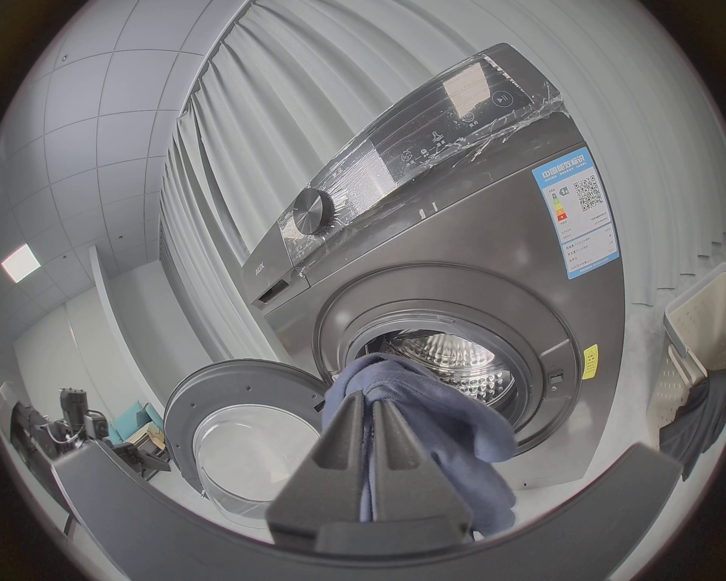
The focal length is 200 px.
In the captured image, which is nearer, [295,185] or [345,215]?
[345,215]

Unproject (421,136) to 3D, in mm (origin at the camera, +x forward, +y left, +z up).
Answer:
(151, -53, 143)

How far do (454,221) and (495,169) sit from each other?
0.062 metres

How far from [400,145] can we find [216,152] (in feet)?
5.205

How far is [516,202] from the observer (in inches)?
5.48

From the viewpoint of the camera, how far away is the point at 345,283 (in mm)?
267

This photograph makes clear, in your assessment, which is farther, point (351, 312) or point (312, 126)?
point (312, 126)

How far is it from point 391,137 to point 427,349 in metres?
0.586

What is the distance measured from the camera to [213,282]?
1.356 metres

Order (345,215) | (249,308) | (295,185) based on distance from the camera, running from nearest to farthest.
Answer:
1. (345,215)
2. (295,185)
3. (249,308)

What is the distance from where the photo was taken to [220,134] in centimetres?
92.8

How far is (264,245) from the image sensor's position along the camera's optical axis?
1.063 ft

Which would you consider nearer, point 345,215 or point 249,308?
point 345,215

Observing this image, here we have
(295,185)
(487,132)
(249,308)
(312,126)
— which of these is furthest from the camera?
(249,308)

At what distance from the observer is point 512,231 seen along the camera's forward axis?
152 mm

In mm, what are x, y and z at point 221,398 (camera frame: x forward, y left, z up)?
(294, 272, -208)

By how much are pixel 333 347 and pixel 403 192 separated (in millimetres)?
288

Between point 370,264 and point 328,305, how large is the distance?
0.373 ft

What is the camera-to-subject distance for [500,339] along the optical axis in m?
0.201

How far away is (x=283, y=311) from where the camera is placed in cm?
37.1

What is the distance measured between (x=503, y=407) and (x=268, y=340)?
1336mm

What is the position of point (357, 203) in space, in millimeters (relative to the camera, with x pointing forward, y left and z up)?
(204, 7, 94)

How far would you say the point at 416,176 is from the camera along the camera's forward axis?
0.540 ft
